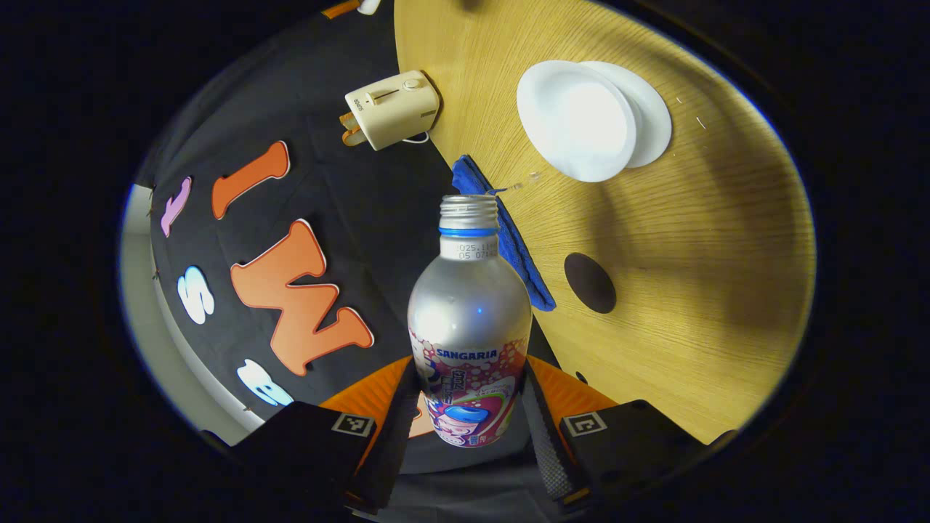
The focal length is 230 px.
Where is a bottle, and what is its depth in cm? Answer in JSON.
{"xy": [469, 314], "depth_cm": 8.9}
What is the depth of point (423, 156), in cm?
56.6
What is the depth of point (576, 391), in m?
0.09
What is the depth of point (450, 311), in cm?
9.0
